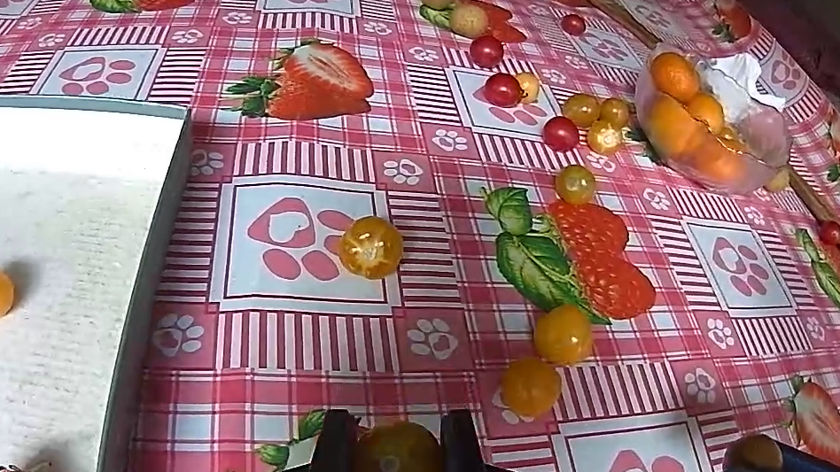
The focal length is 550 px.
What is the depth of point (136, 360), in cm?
16.2
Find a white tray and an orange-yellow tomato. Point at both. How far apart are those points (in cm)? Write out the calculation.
White tray: at (66, 194), depth ≈ 20.8 cm
Orange-yellow tomato: at (371, 245), depth ≈ 20.8 cm
Difference across the image ≈ 14.0 cm
Depth difference = 20.8 − 20.8 = 0.0 cm
Distance = √(difference across the image² + depth difference²) = √(14.0² + 0.0²) = 14.0 cm
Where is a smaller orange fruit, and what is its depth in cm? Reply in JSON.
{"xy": [582, 110], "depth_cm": 31.6}
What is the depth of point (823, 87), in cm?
81.2
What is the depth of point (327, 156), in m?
0.259
